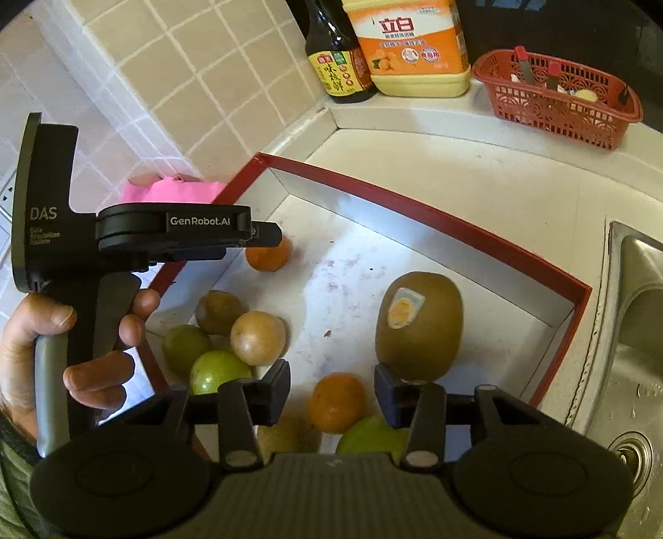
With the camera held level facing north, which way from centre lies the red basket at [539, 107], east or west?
east
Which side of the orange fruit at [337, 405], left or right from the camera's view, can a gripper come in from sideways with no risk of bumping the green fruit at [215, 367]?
right
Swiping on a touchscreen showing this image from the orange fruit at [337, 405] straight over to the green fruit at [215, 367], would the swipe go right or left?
left
